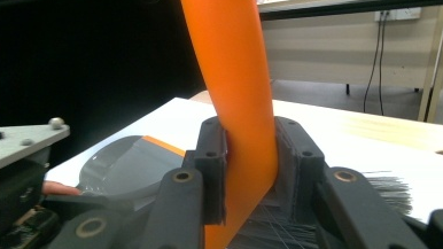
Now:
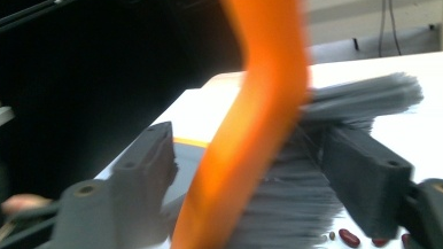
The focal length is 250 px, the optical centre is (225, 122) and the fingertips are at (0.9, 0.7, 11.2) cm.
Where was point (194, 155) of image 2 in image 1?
[165, 158]
